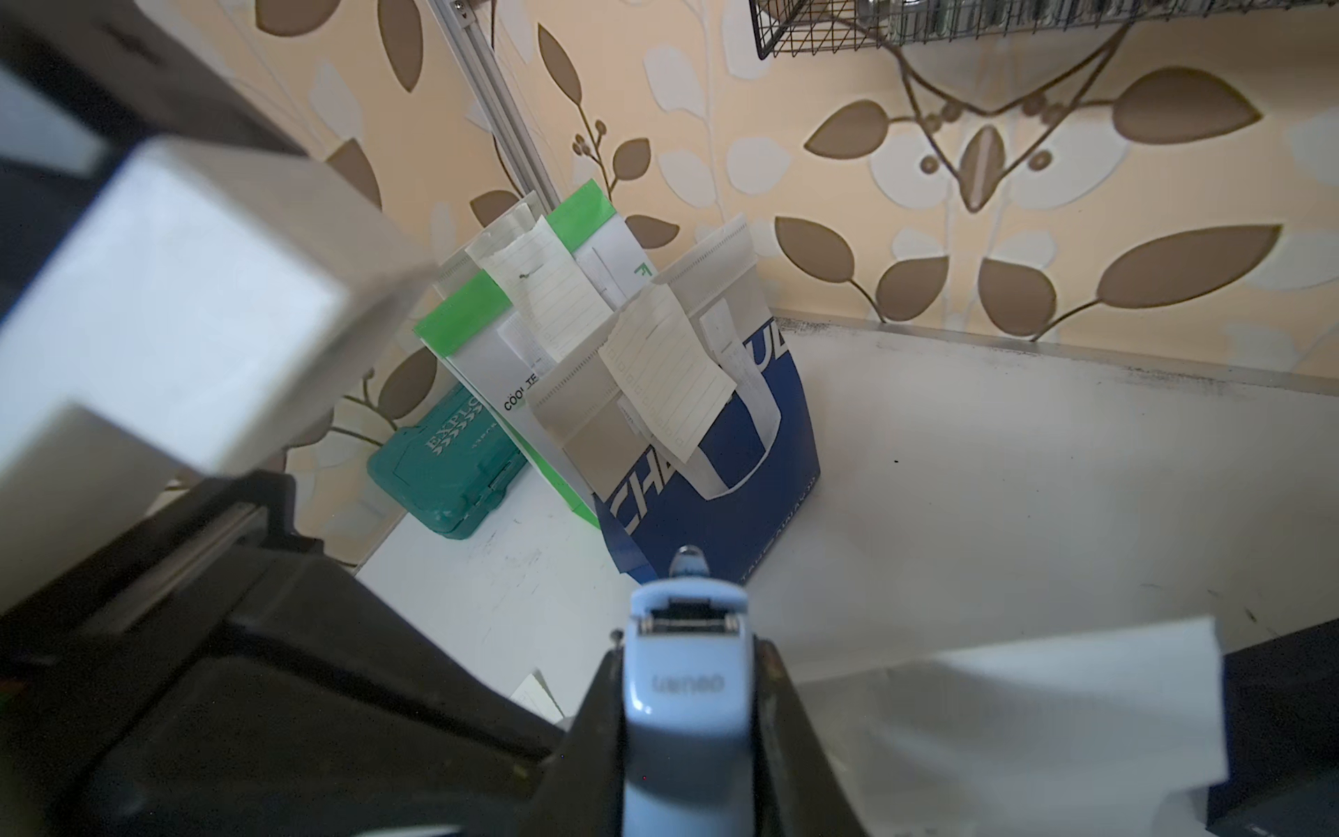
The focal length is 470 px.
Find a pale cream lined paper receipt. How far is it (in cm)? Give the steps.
Pixel: (667, 373)
Endpoints: (624, 307), (707, 429)
Apparent size = sqrt((707 - 624)**2 + (429 - 307)**2) = 148 px
True size ~ 10.1 cm
Depth = focal length * true size / apparent size = 470 * 10.1 / 148 = 32.1 cm
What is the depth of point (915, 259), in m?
0.52
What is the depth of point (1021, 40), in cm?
36.3
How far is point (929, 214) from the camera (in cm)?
48.2
